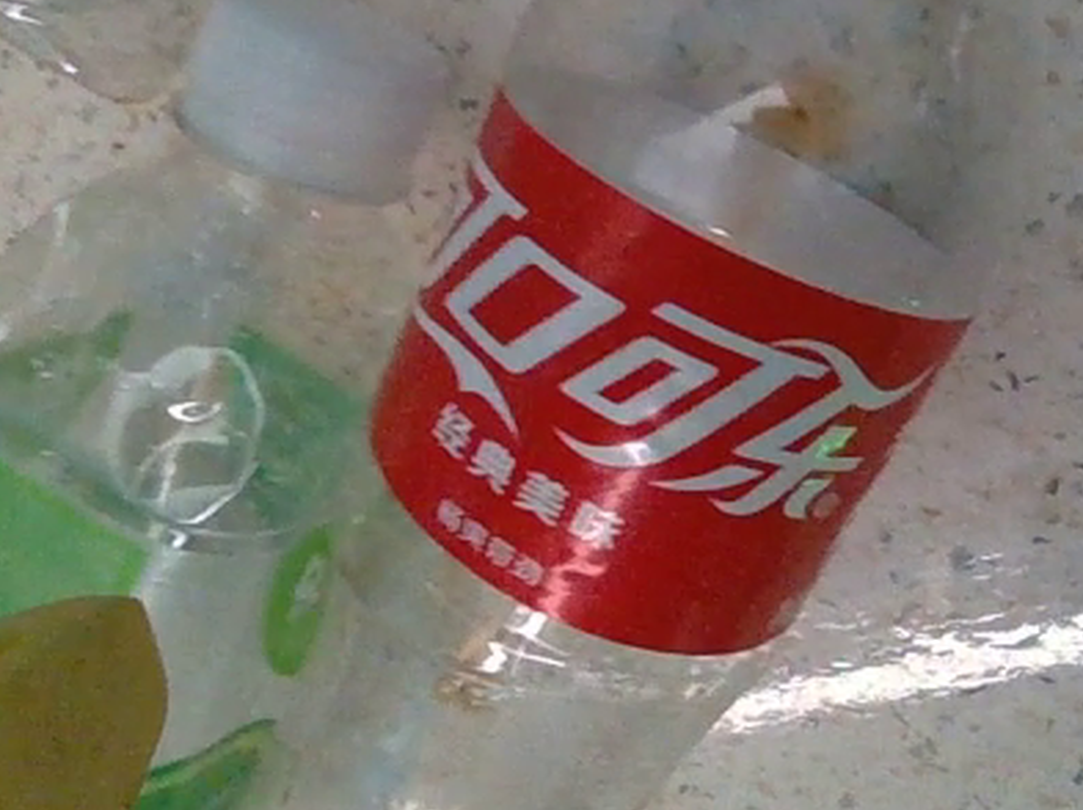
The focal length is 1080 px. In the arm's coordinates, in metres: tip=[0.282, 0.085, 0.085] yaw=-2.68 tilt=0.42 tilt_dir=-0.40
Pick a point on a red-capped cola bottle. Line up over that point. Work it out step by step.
Red-capped cola bottle: pixel (704, 279)
Spot straight below the gripper: (740, 557)
Error right in the image ≈ -0.002 m
Error up in the image ≈ 0.029 m
Image right, in the arm's axes = (cos(yaw), sin(yaw)) = (cos(-2.68), sin(-2.68)) = (-0.895, -0.445)
Image up, in the arm's axes = (-sin(yaw), cos(yaw)) = (0.445, -0.895)
Move = error right × image right + error up × image up = -0.002 × (-0.895, -0.445) + 0.029 × (0.445, -0.895) = (0.015, -0.025) m
Goal = tip + move = (0.282, 0.085) + (0.015, -0.025) = (0.297, 0.060) m
Length of the move = √(0.015² + (-0.025)²) = 0.029 m
Already lined up (within 0.02 m)? 0.029 ≥ 0.02, so no
